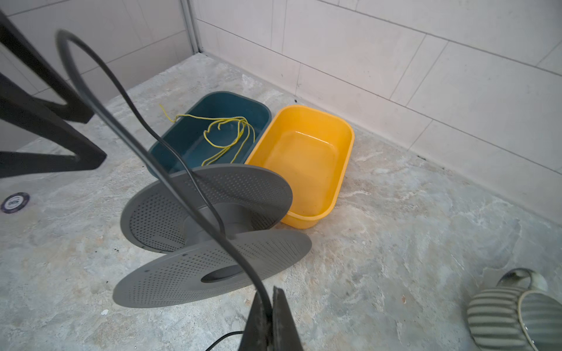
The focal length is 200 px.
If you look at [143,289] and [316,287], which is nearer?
[143,289]

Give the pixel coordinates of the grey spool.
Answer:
(212, 243)

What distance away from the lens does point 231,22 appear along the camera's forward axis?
1.862ft

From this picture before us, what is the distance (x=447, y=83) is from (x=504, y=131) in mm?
132

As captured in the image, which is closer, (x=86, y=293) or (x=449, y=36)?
(x=86, y=293)

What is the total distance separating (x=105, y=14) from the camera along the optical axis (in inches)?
19.14

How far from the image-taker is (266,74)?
1.997 feet

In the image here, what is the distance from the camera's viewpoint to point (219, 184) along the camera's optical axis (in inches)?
7.44

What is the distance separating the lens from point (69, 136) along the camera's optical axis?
4.69 inches

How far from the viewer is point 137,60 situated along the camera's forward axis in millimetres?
584

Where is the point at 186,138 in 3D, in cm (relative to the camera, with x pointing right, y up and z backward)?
(-17.9, 9.9, -41.8)

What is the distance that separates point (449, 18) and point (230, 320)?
0.561 meters

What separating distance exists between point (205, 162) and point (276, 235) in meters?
0.300

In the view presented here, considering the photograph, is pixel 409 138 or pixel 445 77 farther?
pixel 409 138

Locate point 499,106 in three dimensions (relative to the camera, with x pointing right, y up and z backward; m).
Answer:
(0.408, 0.138, -0.353)

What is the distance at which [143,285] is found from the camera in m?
0.158

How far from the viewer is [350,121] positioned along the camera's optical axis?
539 mm

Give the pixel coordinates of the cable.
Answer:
(250, 271)

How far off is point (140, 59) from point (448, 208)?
86.5cm
